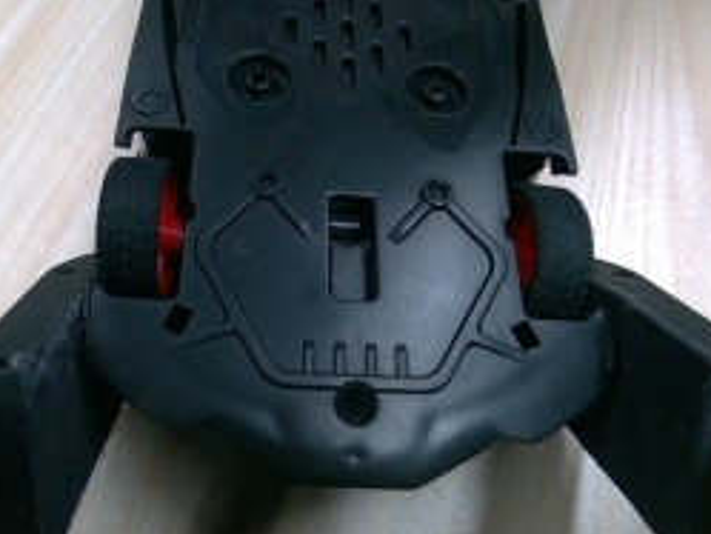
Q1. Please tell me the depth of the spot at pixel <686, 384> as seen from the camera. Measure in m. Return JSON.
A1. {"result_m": 0.071}

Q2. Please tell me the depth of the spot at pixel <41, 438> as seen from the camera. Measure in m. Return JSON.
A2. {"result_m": 0.063}

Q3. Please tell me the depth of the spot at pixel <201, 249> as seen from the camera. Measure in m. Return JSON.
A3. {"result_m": 0.074}

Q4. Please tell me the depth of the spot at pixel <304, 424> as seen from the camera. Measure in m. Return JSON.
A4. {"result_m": 0.067}

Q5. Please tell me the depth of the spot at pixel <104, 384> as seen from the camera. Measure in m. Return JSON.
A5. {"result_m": 0.080}

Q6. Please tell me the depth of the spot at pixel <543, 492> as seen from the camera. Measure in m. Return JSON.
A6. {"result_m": 0.105}

